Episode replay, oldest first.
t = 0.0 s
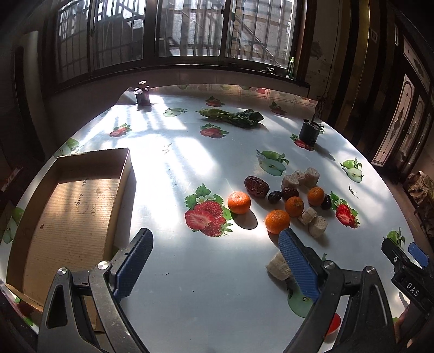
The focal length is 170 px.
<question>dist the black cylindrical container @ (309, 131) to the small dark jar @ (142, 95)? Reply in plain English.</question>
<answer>It's about 61.7 centimetres.</answer>
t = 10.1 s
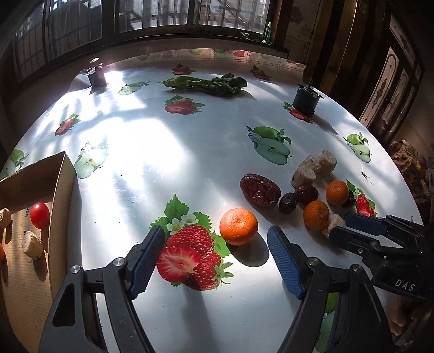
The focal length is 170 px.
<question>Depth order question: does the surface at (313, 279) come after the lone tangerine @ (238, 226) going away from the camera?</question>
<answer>nope</answer>
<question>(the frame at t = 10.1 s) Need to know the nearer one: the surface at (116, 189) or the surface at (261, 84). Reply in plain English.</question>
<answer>Looks like the surface at (116, 189).</answer>
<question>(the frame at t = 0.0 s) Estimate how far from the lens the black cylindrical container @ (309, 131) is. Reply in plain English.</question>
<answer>41.6 centimetres, roughly.</answer>
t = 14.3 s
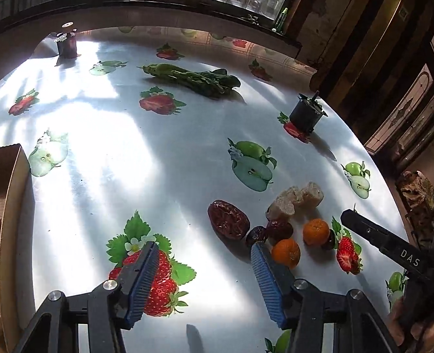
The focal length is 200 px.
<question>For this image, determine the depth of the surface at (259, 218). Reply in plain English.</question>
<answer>I'd estimate 21.7 centimetres.</answer>
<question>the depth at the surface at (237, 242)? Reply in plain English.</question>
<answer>It's about 19.2 centimetres away.</answer>
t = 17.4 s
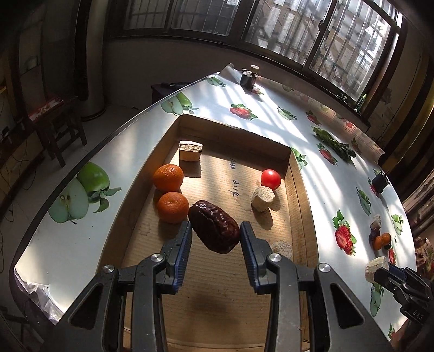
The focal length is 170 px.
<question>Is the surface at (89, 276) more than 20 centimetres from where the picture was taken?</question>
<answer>nope</answer>
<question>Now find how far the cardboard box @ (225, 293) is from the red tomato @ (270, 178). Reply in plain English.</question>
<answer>I get 15.7 centimetres.</answer>
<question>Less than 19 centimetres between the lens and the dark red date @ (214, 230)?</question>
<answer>yep</answer>
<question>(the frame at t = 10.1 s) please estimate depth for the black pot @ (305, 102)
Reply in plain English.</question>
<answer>The black pot @ (305, 102) sits about 31.8 centimetres away.</answer>
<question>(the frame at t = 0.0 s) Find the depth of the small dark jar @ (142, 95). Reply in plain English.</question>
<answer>Approximately 55.6 centimetres.</answer>
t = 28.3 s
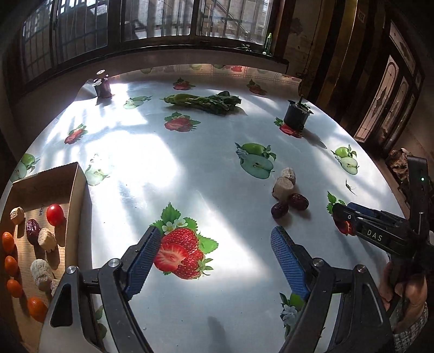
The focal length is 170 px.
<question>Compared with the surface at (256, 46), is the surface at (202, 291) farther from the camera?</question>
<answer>nope</answer>
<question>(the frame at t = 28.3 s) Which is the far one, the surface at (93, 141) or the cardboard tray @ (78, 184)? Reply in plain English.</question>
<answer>The surface at (93, 141) is deeper.</answer>
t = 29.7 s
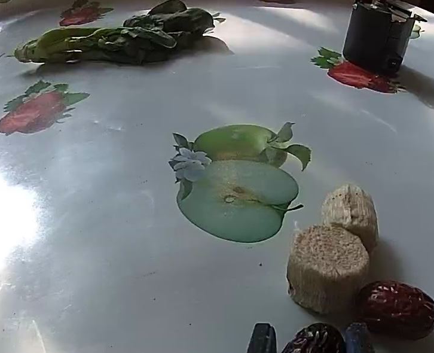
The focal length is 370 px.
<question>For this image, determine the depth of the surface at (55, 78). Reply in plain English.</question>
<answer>It's 29.6 centimetres away.</answer>
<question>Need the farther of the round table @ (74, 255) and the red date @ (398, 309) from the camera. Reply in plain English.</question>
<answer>That's the round table.</answer>
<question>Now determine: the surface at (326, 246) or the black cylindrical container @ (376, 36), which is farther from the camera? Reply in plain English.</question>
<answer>The black cylindrical container @ (376, 36).</answer>
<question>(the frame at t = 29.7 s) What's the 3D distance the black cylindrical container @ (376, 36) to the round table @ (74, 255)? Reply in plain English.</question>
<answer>They're about 28.3 centimetres apart.</answer>
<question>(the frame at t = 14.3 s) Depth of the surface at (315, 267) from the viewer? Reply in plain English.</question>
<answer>19.9 centimetres.</answer>
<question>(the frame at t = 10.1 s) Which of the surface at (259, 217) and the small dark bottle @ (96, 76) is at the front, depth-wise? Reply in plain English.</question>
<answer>It looks like the surface at (259, 217) is nearer.</answer>
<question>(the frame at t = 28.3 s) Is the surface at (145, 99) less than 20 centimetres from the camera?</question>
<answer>nope</answer>
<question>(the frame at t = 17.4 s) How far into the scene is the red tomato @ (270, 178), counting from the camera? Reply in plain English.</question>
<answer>Approximately 22.4 centimetres.</answer>
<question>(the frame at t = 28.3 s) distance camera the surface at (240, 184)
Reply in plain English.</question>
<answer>24.1 centimetres, roughly.</answer>
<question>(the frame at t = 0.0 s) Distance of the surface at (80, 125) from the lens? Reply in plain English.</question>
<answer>Depth: 124.8 centimetres.</answer>
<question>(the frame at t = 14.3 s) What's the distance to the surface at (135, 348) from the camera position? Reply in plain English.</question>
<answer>Maybe 10.2 centimetres.</answer>
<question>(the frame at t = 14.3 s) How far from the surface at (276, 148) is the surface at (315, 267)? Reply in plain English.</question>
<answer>They're about 19.1 centimetres apart.</answer>
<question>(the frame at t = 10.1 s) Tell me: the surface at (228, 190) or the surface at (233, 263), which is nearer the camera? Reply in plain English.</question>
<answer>the surface at (233, 263)</answer>
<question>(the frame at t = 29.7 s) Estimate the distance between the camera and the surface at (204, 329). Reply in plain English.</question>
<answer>Roughly 12.6 centimetres from the viewpoint.</answer>
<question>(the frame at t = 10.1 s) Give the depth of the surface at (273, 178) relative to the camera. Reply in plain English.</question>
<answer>I'd say 19.8 centimetres.</answer>
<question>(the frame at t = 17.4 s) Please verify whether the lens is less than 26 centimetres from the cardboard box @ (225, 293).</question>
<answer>yep</answer>
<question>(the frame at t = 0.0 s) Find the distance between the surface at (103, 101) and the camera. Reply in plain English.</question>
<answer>Around 114.4 centimetres.</answer>
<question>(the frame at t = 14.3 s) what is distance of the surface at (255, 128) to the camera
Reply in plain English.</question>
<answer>It's 32.9 centimetres away.</answer>
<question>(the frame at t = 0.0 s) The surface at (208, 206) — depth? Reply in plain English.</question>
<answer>I'd say 24.7 centimetres.</answer>
